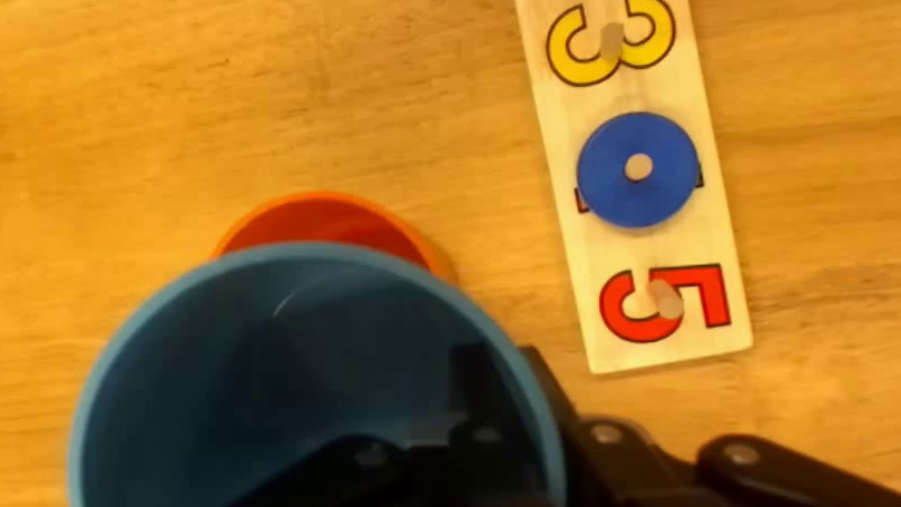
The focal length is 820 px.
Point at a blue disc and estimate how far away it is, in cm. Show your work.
Pixel: (610, 183)
Edge pixels: (576, 170), (701, 170)
Span in the image = 701 - 576 = 125 px
Physical span: about 3.9 cm
Depth = focal length * physical span / span in the image = 820 * 3.9 / 125 = 25.6 cm
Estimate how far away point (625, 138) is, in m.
0.270
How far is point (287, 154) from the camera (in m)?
0.322
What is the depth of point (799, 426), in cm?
28.4
